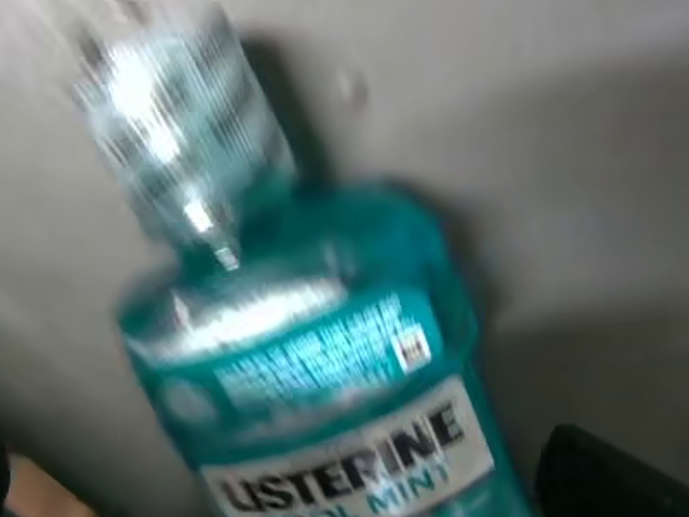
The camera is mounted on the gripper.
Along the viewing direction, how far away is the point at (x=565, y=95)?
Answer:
15.0cm from the camera.
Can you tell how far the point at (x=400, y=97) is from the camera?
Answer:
Looks like 14.8cm.
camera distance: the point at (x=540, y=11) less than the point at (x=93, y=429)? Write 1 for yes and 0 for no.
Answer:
1
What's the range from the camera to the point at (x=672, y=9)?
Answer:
It's about 14.4cm away.
